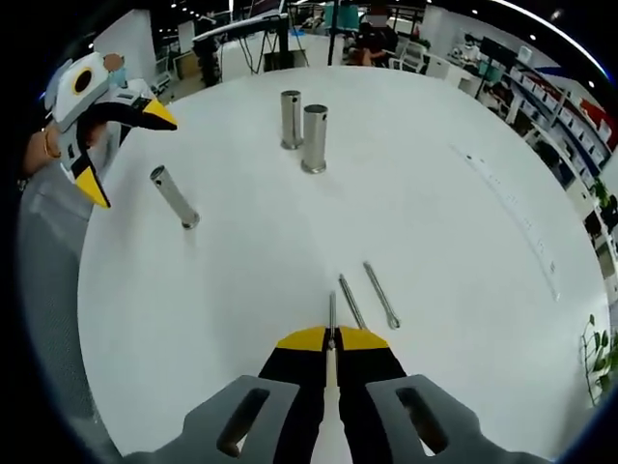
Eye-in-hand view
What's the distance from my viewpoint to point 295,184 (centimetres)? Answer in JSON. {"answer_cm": 18.3}
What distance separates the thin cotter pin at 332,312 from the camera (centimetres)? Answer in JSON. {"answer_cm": 12.6}
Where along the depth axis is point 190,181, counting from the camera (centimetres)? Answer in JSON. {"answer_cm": 18.2}
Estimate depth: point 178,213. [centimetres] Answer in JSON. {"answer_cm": 13.5}
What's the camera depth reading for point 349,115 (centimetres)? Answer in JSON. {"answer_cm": 26.3}
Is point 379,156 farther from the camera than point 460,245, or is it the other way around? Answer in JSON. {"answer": "point 379,156"}
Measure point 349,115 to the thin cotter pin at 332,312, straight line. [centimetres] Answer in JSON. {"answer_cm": 26.6}
